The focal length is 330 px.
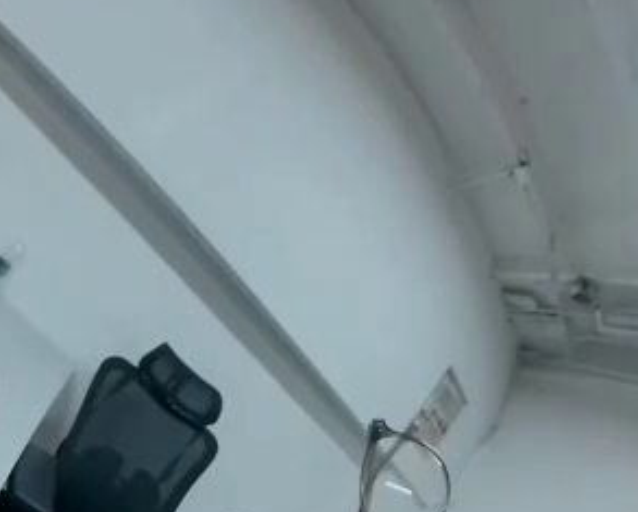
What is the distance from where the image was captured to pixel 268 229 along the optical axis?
142.8 cm

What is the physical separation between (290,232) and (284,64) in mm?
819

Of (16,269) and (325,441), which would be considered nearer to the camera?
(16,269)

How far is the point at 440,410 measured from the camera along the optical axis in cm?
204.8

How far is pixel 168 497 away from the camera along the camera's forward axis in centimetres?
77.7

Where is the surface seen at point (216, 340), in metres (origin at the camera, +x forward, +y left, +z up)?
(1.376, 0.448, -0.364)

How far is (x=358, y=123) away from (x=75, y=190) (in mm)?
1373

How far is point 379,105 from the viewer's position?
6.251 feet

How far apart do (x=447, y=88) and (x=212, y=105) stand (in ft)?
4.46

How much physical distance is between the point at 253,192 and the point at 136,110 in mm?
569

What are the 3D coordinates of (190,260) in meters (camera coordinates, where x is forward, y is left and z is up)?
(1.360, 0.541, 0.000)

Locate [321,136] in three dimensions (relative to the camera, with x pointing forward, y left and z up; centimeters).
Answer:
(164.5, -2.0, 57.3)

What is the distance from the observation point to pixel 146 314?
4.003 ft

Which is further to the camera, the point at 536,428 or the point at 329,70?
the point at 536,428

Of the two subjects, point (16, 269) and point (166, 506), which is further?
point (16, 269)

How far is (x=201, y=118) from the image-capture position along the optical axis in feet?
4.33

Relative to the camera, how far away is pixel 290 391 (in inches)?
61.40

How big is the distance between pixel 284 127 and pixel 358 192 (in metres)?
0.48

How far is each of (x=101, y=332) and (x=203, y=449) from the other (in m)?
0.63

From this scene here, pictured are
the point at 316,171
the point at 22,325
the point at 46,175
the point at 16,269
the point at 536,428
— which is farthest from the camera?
the point at 536,428

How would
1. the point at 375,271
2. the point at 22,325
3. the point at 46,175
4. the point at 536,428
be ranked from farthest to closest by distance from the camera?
the point at 536,428, the point at 375,271, the point at 46,175, the point at 22,325

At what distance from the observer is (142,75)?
3.942 ft

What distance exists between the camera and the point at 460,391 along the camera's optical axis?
2169 mm
